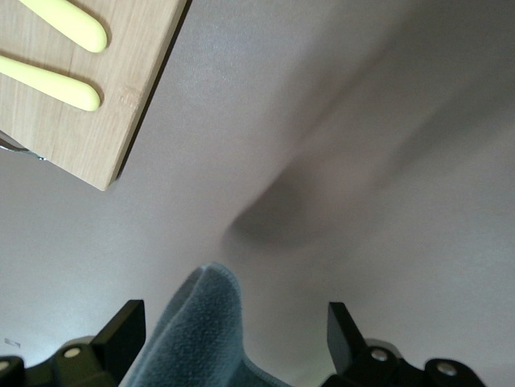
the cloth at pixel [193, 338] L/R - left
